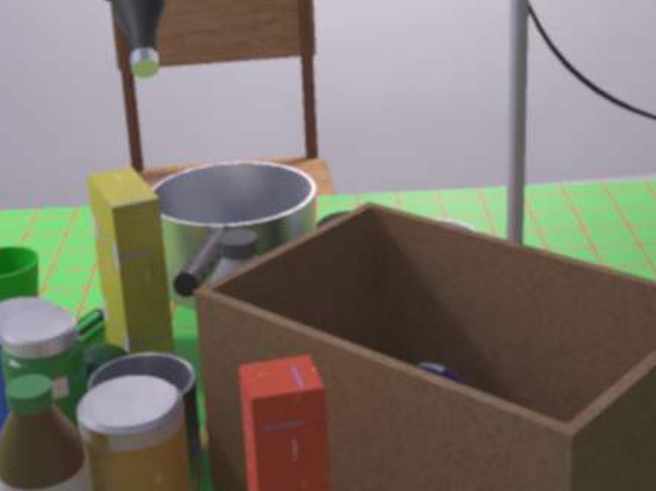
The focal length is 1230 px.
Please report the distance between the lens and the bottle at (138, 3). [inches]

~53.2 inches

How far from the camera would you say the spot at pixel (579, 327) is in inches?

~35.7 inches

what is distance of the spot at pixel (236, 255) to the camera
[inches]

~37.0 inches

